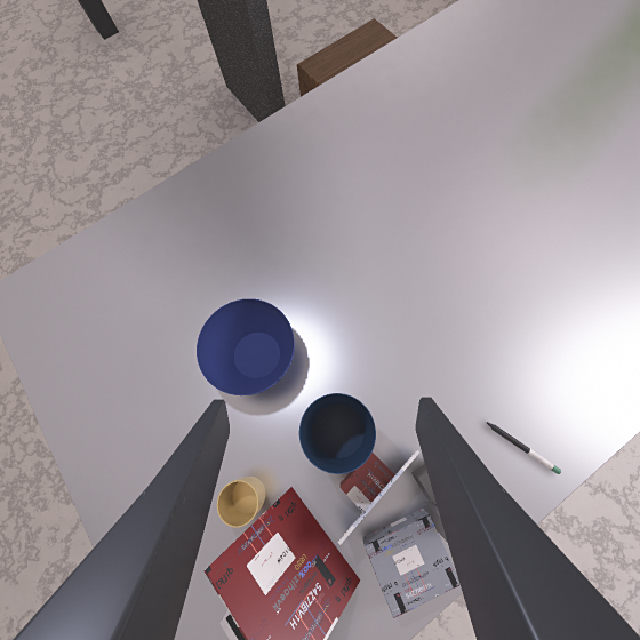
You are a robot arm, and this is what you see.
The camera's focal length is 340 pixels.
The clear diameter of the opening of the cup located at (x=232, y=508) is 6 centimeters.
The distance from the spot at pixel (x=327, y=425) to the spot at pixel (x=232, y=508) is 19 centimeters.
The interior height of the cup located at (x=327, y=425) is 14 centimeters.
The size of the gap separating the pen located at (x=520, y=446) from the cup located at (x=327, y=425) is 19 centimeters.
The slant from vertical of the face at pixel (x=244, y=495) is 90°.
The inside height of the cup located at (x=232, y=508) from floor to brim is 6 centimeters.
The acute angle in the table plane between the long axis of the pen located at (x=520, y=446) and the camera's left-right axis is 36°.
